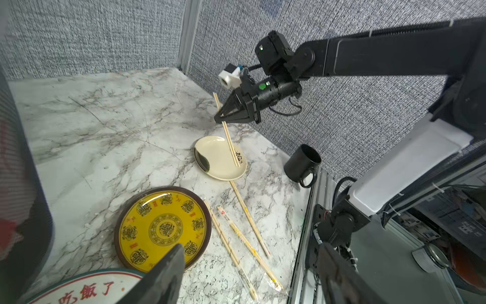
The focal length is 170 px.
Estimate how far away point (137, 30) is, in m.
0.53
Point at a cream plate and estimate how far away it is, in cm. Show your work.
Position in the image: (223, 176)
Opposite edges: (194, 146), (244, 171)
Size in pixels = √((244 - 194)² + (171 - 146)²) = 56 px
Real size ≈ 14.6 cm
Distance from the camera = focal length × real size / size in pixels = 170 × 14.6 / 56 = 44.3 cm
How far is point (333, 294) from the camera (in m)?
0.06
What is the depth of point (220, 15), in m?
0.60
